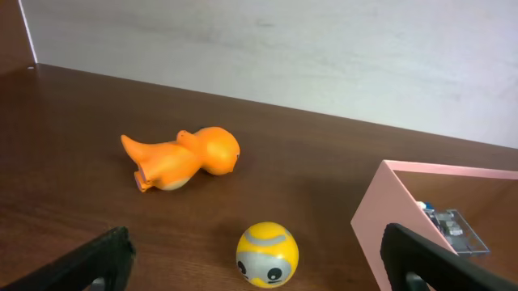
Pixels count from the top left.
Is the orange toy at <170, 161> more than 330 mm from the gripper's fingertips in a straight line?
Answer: No
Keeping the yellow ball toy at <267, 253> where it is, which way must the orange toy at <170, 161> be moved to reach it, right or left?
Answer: Right
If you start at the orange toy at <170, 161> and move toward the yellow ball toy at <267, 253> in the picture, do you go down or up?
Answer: Down
